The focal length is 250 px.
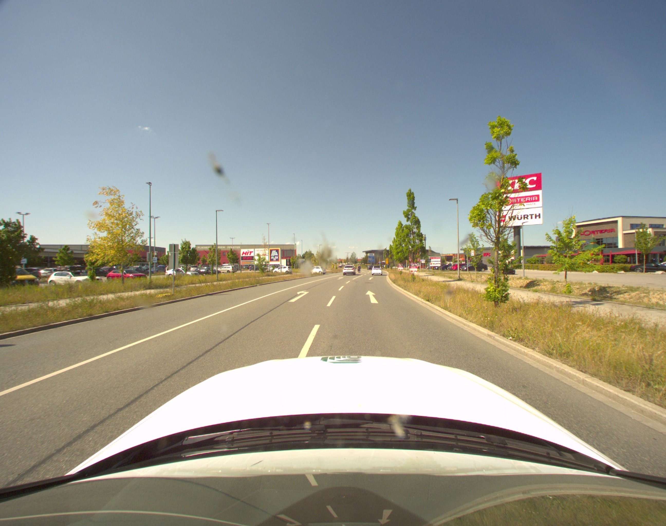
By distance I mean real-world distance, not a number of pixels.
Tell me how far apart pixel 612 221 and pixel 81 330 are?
2836 inches

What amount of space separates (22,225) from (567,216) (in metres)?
35.1

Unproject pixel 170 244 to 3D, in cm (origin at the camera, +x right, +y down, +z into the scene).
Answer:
(-904, -90, 1350)

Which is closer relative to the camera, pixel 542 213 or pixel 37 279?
pixel 37 279

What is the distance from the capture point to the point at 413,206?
19686 mm

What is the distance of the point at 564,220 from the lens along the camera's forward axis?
15934mm

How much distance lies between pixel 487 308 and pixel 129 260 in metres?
21.1

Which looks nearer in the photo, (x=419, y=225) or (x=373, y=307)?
(x=373, y=307)

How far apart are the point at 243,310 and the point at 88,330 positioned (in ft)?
12.5

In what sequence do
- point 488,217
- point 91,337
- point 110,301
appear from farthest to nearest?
point 110,301 > point 488,217 > point 91,337

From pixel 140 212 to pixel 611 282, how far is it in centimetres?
3496

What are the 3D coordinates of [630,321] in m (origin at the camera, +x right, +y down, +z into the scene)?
(5.99, 1.21, 5.10)

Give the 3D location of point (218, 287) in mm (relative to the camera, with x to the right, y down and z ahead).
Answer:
(-7848, 1655, 16437)

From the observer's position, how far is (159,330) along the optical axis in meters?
6.09

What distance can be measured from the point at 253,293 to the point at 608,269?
44779mm

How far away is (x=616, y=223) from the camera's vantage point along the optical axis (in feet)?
153

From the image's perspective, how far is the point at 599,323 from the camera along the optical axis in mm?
4613

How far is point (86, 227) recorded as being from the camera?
1574 centimetres

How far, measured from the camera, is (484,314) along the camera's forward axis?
616cm

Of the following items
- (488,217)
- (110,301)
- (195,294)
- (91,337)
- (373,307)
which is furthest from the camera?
(195,294)

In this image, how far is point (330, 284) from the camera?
19.6 metres

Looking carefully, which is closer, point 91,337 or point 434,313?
point 91,337

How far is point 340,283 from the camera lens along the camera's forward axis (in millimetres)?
20233
